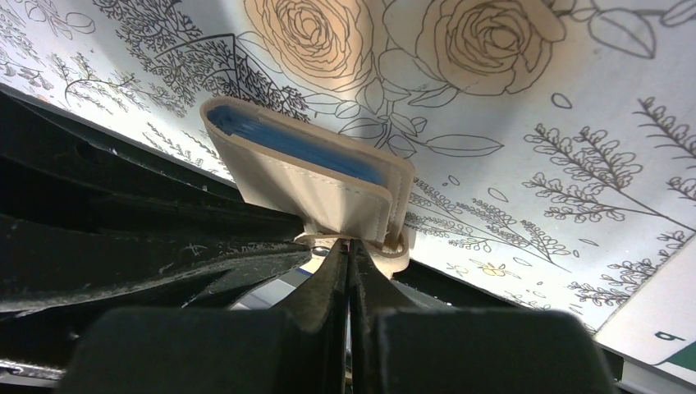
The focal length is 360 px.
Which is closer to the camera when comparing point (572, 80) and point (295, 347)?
point (295, 347)

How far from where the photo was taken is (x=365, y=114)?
103 millimetres

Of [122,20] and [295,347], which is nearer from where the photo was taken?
[295,347]

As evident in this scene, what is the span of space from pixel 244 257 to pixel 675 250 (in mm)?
123

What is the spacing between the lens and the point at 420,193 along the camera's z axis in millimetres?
121

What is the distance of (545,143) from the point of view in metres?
0.08

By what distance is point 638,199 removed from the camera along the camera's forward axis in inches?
3.24

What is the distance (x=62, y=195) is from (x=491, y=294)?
161 millimetres

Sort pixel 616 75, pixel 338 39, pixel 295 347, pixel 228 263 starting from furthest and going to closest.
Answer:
pixel 228 263 > pixel 338 39 > pixel 616 75 > pixel 295 347

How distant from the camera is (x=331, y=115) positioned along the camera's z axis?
110 mm

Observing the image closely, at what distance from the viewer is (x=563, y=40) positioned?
0.06 metres

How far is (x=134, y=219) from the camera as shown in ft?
0.35

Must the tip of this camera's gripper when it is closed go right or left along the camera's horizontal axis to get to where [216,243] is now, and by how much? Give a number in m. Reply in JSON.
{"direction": "left", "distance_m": 0.043}

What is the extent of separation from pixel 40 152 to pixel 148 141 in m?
0.13

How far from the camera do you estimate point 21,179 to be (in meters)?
0.08

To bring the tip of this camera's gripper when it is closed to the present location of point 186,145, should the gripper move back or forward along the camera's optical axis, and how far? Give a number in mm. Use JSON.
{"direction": "forward", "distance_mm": 37}

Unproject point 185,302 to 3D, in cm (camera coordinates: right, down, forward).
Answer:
(-5.8, 3.5, 12.4)

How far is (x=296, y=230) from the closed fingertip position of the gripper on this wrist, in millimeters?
23

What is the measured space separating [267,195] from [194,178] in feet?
0.31

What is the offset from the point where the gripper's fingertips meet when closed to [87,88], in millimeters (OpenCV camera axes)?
(-139, -78, 37)

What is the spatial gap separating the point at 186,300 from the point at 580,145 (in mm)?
127

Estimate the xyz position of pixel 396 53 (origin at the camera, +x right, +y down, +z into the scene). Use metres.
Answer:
(0.010, -0.034, 0.082)

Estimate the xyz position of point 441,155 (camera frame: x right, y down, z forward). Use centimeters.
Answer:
(2.6, -1.3, 10.2)

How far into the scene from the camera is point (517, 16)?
2.50 inches

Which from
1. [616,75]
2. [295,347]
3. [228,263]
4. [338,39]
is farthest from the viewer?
[228,263]

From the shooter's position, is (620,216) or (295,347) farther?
(620,216)

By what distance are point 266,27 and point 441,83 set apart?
49 mm
